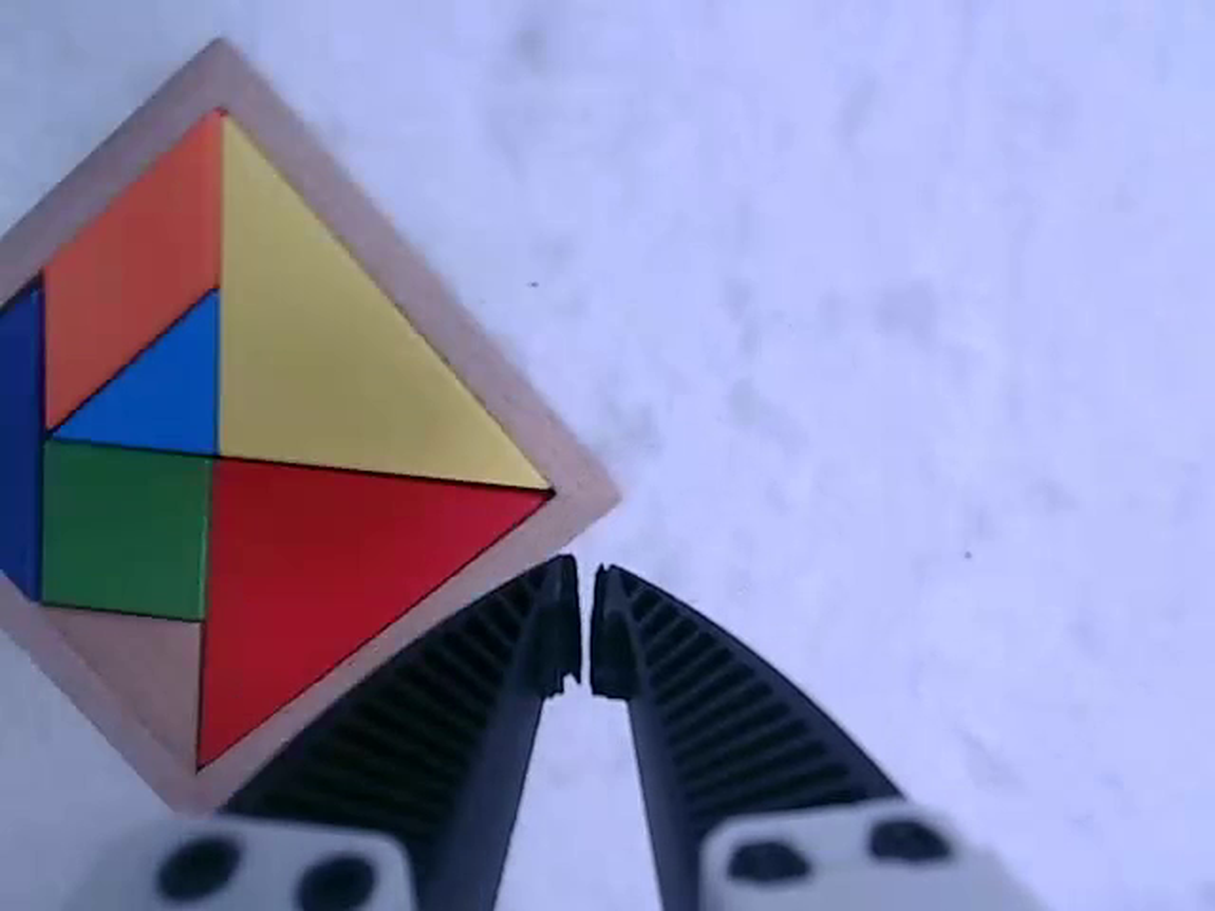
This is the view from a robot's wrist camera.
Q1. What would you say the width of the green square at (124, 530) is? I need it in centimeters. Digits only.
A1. 3.3

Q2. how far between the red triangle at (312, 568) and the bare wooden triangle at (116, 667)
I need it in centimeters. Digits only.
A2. 4.7

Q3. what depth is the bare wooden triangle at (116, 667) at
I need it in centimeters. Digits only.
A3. 18.0

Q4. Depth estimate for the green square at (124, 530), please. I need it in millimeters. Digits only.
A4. 175

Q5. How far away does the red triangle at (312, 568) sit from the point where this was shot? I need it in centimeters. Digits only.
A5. 17.7

